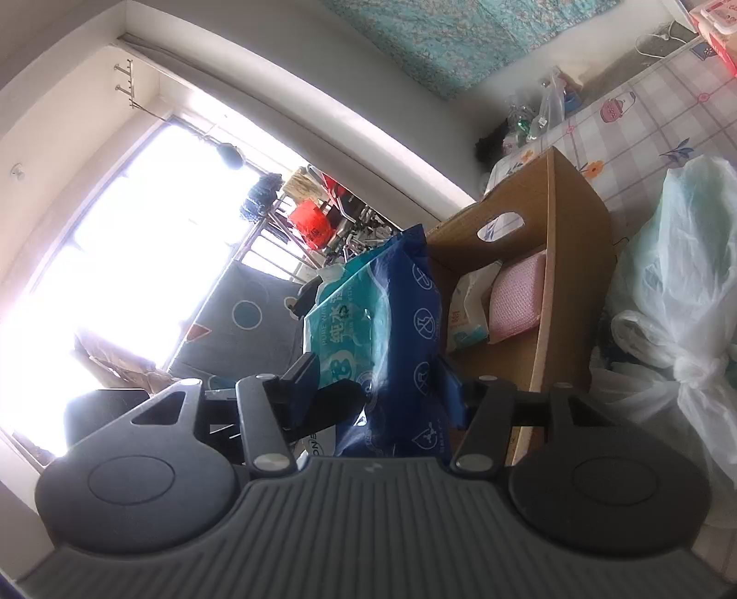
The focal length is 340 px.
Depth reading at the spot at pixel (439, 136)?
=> 6.7 feet
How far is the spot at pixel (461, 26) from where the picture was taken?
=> 5.3 feet
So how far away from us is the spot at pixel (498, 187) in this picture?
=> 1.5 feet
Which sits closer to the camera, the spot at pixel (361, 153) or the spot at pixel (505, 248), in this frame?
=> The spot at pixel (505, 248)
